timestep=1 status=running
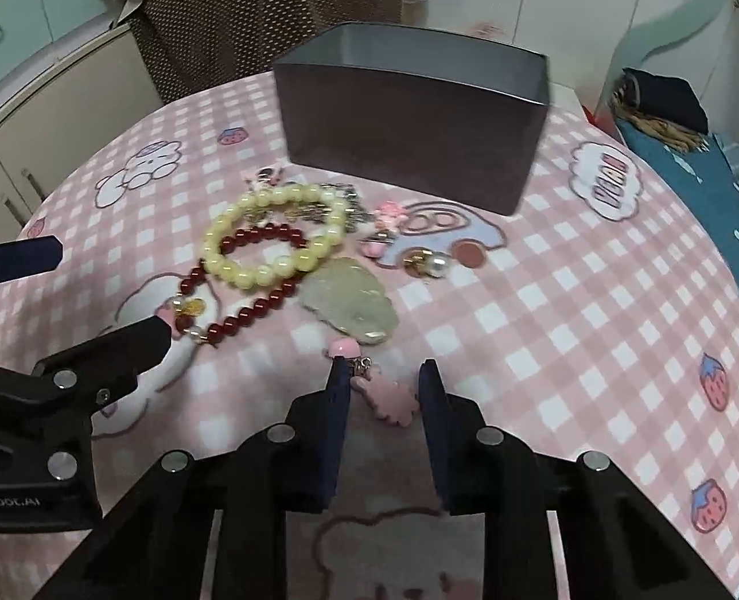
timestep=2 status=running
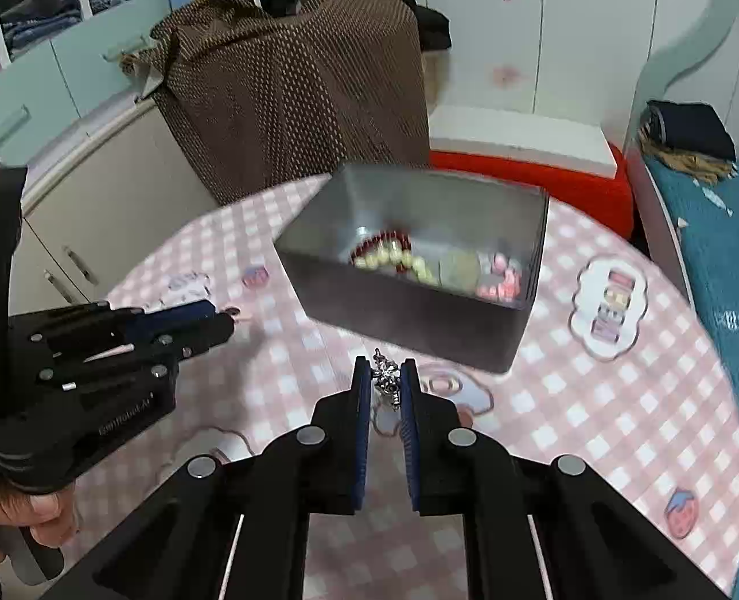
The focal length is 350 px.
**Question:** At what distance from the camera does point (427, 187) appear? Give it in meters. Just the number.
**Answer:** 0.228

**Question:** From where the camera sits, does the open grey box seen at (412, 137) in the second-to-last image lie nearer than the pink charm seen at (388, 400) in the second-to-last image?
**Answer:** No.

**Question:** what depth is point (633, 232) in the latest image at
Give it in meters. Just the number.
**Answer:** 0.960

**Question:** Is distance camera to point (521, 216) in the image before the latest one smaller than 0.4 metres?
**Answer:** Yes.

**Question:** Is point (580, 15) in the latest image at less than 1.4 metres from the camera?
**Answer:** Yes.

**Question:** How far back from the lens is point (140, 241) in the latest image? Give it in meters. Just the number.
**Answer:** 0.748

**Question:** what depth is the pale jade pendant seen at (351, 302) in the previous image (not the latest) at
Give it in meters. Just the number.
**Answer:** 0.150

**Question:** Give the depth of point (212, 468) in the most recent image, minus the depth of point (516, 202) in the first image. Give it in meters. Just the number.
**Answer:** -0.104

